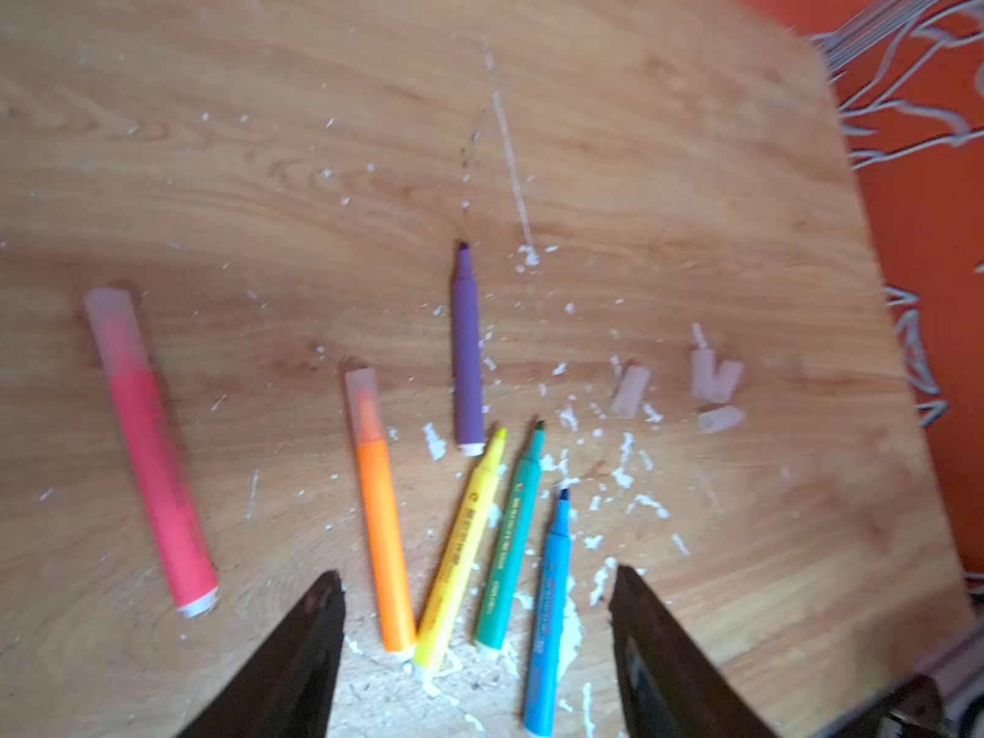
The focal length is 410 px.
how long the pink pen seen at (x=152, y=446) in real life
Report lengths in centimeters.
The estimated length of the pink pen seen at (x=152, y=446) is 13.4 cm.
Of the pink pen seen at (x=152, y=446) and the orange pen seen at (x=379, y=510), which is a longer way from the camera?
From the camera's viewpoint, the farther of the pink pen seen at (x=152, y=446) and the orange pen seen at (x=379, y=510) is the orange pen.
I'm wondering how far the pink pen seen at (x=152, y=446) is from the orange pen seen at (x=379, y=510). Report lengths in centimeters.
The straight-line distance between the orange pen seen at (x=379, y=510) and the pink pen seen at (x=152, y=446) is 10.1 cm.
